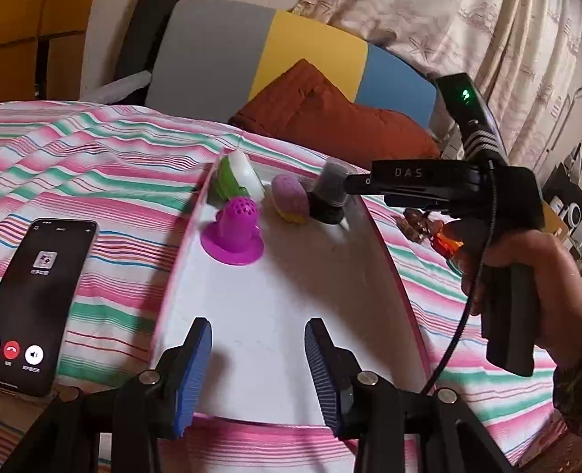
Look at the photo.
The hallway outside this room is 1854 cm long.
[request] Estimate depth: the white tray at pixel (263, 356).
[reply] 16.6 centimetres.
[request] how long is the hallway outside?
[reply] 1854 cm
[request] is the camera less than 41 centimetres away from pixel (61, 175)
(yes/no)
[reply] Yes.
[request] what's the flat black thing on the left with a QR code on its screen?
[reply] It's a smartphone.
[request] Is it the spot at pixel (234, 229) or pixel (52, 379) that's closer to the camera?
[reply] Pixel (52, 379).
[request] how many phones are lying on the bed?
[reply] There is one phone on the bed.
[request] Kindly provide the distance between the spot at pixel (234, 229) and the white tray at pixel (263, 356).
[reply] 9.9 centimetres.
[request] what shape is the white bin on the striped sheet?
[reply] It's rectangular.
